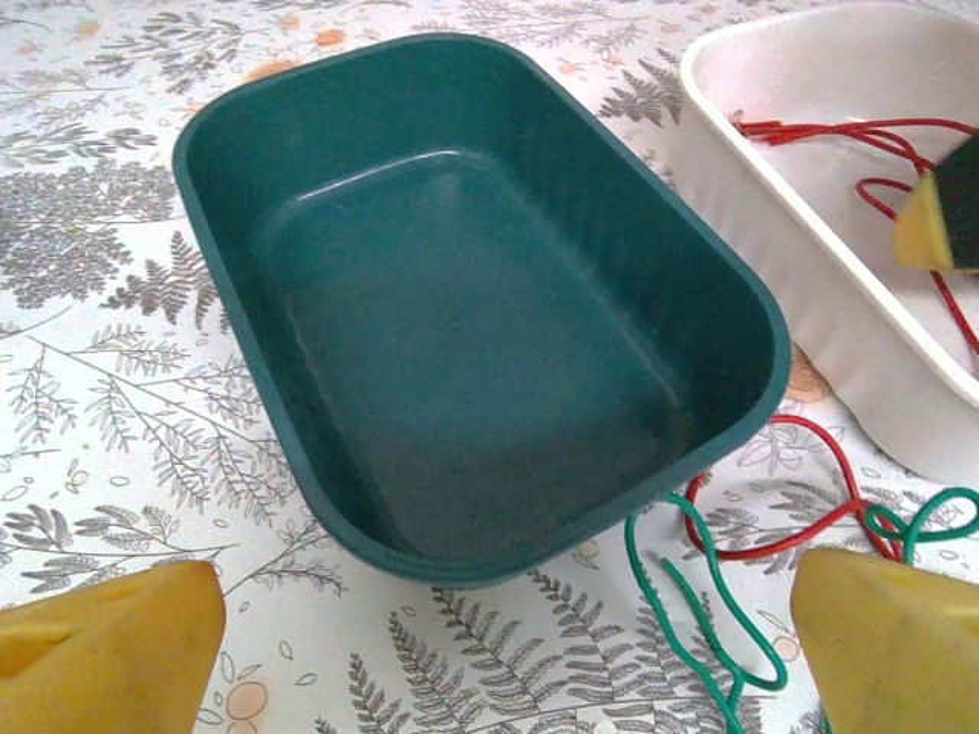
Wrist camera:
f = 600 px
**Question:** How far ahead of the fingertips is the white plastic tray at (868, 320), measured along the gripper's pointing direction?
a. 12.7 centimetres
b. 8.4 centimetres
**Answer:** a

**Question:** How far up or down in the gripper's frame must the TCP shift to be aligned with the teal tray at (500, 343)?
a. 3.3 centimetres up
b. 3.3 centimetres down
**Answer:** b

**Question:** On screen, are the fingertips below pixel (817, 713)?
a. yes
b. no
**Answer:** b

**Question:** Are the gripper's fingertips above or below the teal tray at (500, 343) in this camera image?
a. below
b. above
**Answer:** a

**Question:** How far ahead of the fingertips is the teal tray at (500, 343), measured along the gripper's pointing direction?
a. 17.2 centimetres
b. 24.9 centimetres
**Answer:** a

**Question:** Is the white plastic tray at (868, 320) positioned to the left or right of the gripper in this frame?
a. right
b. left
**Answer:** a

